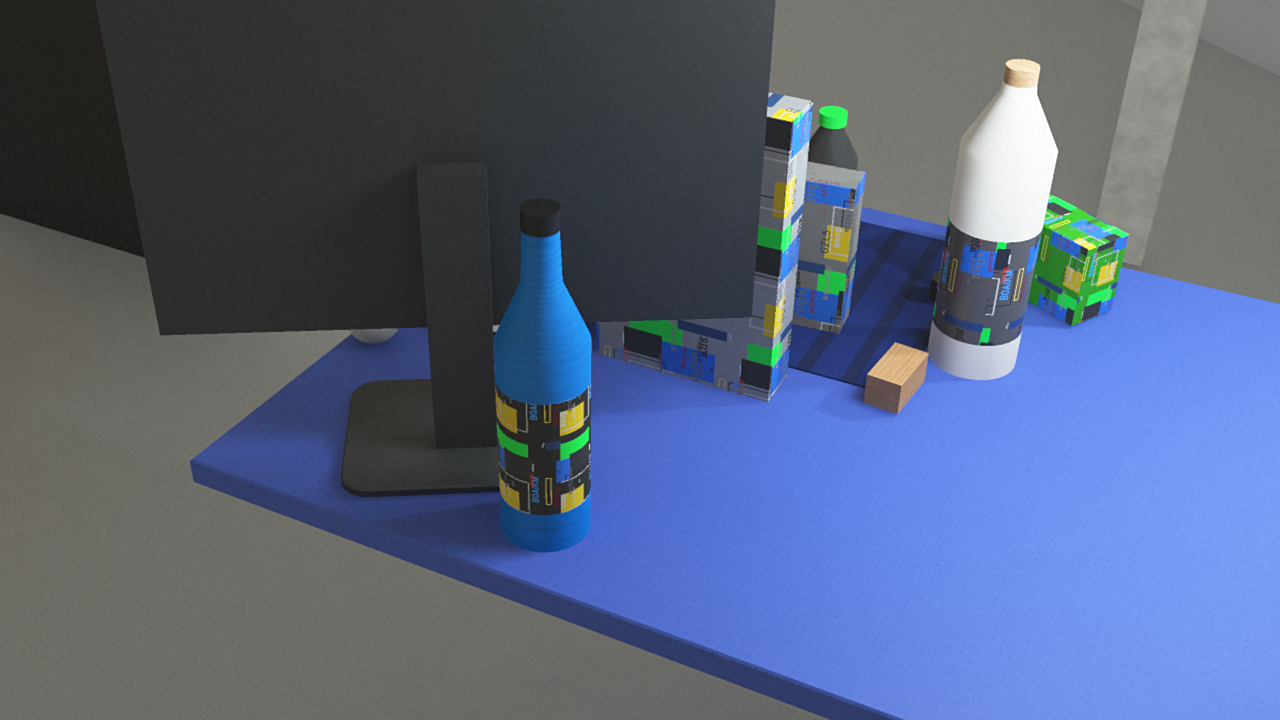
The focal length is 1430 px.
The distance between the lens and the spot at (760, 598) is 1144 mm.
The camera sees the bottle located at (993, 231) at a depth of 1324 mm.
The camera is separated from the monitor located at (431, 178) by 1136 mm.
Relative to the camera, the block located at (895, 378) sits at a depth of 1349 mm.
distance from the spot at (1160, 145) to the bottle located at (993, 231) is roughly 2172 mm
The spot at (1072, 325) sits 1496 mm from the camera.
The camera sees the spot at (363, 148) at a depth of 1145 mm.
Relative to the camera, the spot at (1160, 145) sits at a depth of 3279 mm.
